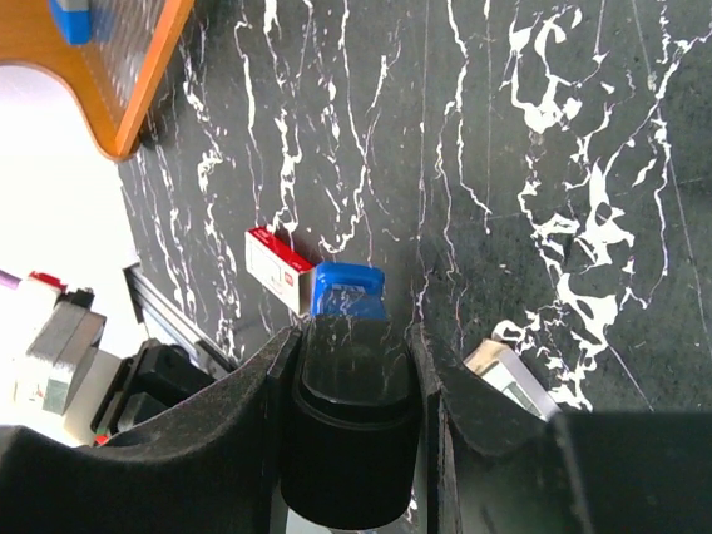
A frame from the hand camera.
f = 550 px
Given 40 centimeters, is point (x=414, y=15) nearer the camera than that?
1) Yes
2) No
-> 1) Yes
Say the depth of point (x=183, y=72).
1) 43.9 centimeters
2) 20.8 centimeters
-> 1) 43.9 centimeters
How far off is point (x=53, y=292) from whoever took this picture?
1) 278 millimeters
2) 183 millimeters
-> 1) 278 millimeters
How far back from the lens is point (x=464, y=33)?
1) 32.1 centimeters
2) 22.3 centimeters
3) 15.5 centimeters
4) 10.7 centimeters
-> 2) 22.3 centimeters
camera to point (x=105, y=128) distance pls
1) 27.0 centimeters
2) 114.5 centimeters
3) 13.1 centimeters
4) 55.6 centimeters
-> 4) 55.6 centimeters
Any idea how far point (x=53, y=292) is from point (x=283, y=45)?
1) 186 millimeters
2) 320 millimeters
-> 1) 186 millimeters
